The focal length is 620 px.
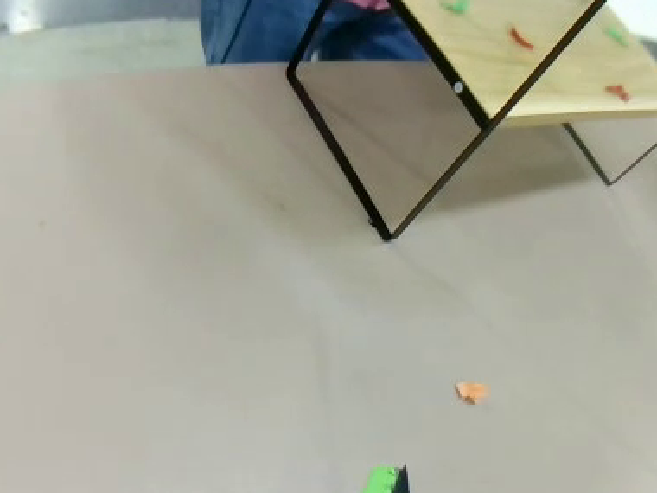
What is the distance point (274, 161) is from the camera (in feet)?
2.048

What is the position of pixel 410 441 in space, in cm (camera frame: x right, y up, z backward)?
(7.0, -16.3, -50.1)

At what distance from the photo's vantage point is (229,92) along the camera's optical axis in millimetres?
652

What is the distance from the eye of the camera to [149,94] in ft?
1.924

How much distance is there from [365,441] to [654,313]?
20.76 inches

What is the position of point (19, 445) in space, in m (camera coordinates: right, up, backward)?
(-0.190, -0.117, -0.336)

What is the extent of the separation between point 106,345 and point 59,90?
0.848 ft

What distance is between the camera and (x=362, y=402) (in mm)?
501

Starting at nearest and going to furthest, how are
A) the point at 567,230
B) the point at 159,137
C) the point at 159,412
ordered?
1. the point at 159,412
2. the point at 159,137
3. the point at 567,230

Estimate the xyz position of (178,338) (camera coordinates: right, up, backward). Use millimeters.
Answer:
(-110, -66, -446)

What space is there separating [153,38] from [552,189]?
1.436 meters

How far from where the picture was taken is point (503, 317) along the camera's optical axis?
64.4cm

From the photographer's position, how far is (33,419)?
35.1 centimetres

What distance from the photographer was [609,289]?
30.07 inches

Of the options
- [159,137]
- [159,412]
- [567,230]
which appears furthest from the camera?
[567,230]

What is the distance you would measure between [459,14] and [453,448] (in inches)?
14.49

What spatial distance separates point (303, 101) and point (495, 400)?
38.3 cm

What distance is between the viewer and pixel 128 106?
1.839 feet

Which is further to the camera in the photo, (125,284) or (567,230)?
(567,230)

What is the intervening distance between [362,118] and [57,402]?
0.452m

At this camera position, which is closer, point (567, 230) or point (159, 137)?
point (159, 137)

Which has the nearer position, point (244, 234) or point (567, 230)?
point (244, 234)

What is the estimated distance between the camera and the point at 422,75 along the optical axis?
771 mm
